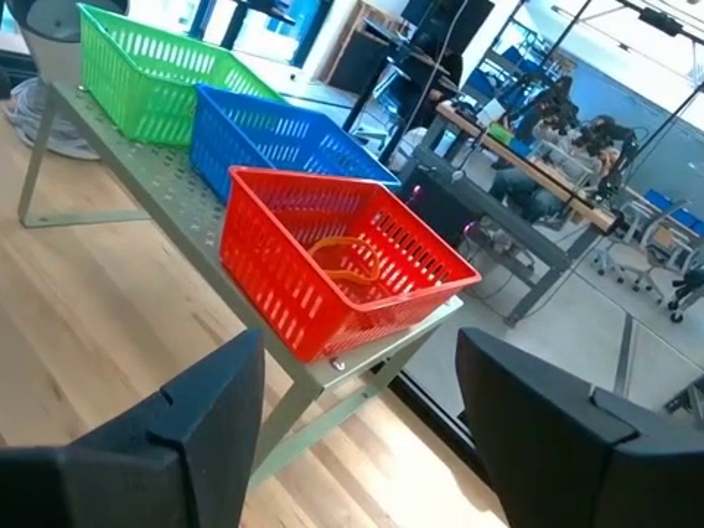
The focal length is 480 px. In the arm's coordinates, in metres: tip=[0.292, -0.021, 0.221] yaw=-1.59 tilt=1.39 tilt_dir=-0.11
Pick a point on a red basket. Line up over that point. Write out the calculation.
Red basket: at (291, 207)
Where the gripper would land: below the picture
Gap right in the picture ≈ -0.003 m
Gap up in the picture ≈ 0.200 m
Picture right, in the arm's axes = (cos(yaw), sin(yaw)) = (cos(-1.59), sin(-1.59)) = (-0.019, -1.000)
Picture up, in the arm's axes = (-sin(yaw), cos(yaw)) = (1.000, -0.019)
Move = gap right · picture right + gap up · picture up = -0.003 · (-0.019, -1.000) + 0.200 · (1.000, -0.019) = (0.200, -0.001) m
Goal = tip + move = (0.292, -0.021) + (0.200, -0.001) = (0.492, -0.022) m
Distance to move = √(0.200² + (-0.001)²) = 0.200 m
Lined up already (within 0.02 m)? 0.200 ≥ 0.02, so no
